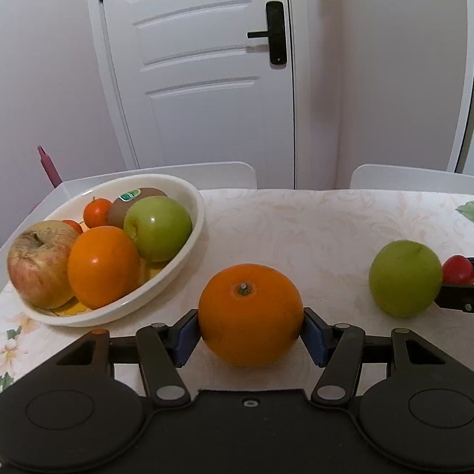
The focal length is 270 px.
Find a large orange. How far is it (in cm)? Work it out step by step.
Position in the image: (249, 306)
Endpoints: (198, 315), (303, 315)
Apparent size = 303 - 198 = 105 px
Actual size: about 5.2 cm
Distance from the camera = focal length * actual size / apparent size = 270 * 5.2 / 105 = 13.4 cm
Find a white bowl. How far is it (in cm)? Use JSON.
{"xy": [177, 188], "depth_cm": 26.6}
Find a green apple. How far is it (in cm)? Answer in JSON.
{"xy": [405, 275], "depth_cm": 14.8}
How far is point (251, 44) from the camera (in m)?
0.825
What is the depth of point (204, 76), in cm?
92.9
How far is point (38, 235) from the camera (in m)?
0.164
